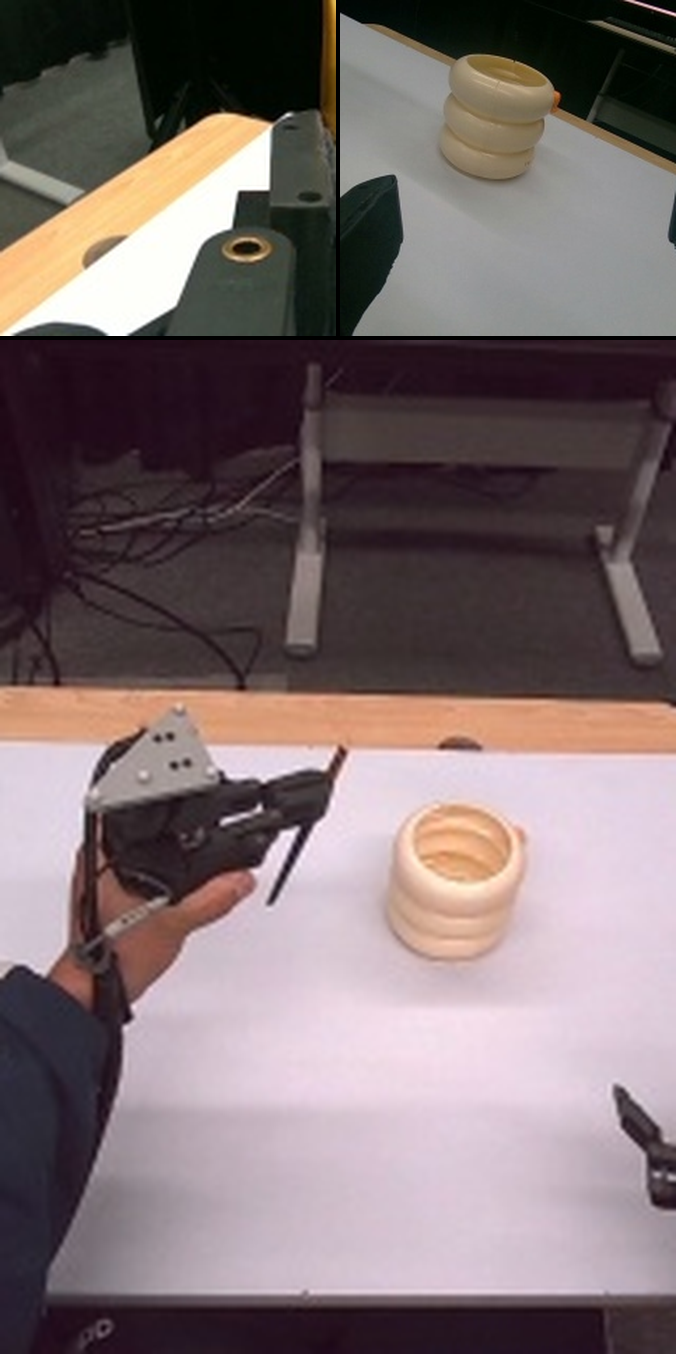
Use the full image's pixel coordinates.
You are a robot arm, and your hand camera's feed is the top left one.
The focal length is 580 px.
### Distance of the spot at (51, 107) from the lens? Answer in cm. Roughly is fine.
239 centimetres

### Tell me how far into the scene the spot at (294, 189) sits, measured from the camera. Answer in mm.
81 millimetres

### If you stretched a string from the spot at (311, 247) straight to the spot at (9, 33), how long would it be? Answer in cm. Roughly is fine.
250 centimetres

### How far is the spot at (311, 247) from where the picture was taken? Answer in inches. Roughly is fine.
3 inches

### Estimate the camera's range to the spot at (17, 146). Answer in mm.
2125 millimetres

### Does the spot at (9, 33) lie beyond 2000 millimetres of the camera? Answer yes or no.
yes

